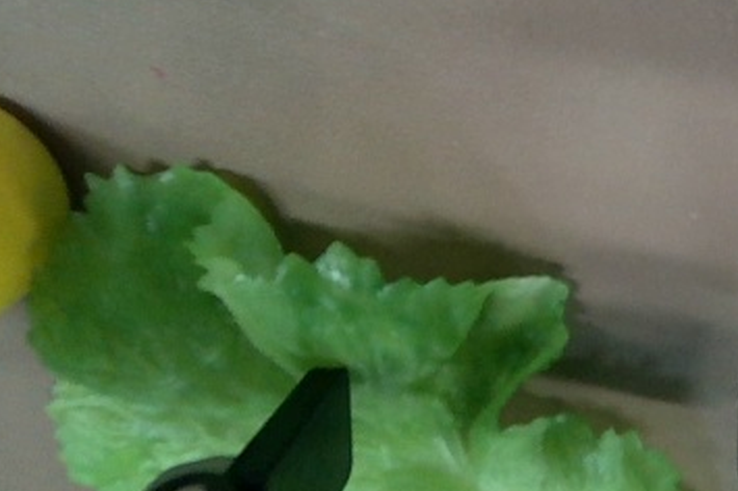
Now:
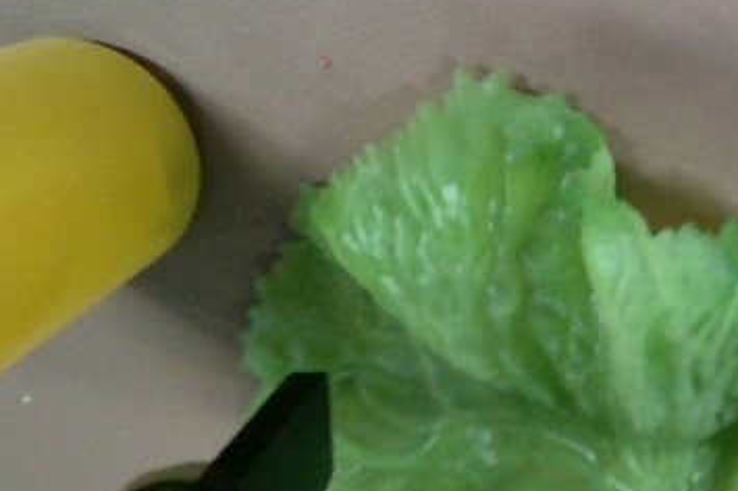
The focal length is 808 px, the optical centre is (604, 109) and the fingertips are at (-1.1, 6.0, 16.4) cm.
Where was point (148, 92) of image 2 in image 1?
out of view
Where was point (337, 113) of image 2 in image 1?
[178, 114]
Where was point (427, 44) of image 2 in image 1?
[248, 42]
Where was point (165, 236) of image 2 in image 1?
[35, 252]
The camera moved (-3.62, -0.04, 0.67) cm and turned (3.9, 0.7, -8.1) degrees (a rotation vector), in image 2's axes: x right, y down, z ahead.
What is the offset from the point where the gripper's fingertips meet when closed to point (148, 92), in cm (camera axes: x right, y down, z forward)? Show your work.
In image 1: out of view, so can't triangulate
Estimated depth ≈ 14.7 cm
Right of the camera = (x - centre x) · depth / focal length = (148 - 604) · 14.7 / 808 = -8.3 cm
Down from the camera = (y - centre y) · depth / focal length = (92 - 109) · 14.7 / 808 = -0.3 cm
From the fingertips = (right, down, depth) - fingertips = (-8.3, -0.3, 14.7) - (-1.1, 6.0, 16.4) = (-7.2, -6.3, -1.7) cm
If I closed now, would that point be between the fingertips? no
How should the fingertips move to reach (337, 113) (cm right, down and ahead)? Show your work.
In image 1: (178, 114)
Lens distortion: small
Corrected for the turn = (178, 114) rotated by (-3.9, -0.7, 8.1) degrees = (165, 108)
Disparity in x = 165 - 337 = -172 px
Pixels from centre = 165 - 604 = -439 px
Depth = (focal length · move right - pixels from centre · move ahead) / disparity = (808 · (-3.62) - (-439) · 0.67) / (-172) = (-2924.96 - (-294.13)) / (-172) = -2630.83 / (-172) = 15.3 cm
Right of the camera = (x - centre x) · depth / focal length = (337 - 604) · 15.3 / 808 = -5.1 cm
Down from the camera = (y - centre y) · depth / focal length = (113 - 109) · 15.3 / 808 = 0.1 cm
From the fingertips = (right, down, depth) - fingertips = (-5.1, 0.1, 15.3) - (-1.1, 6.0, 16.4) = (-4.0, -5.9, -1.1) cm
If I closed now, would that point be between the fingertips? no
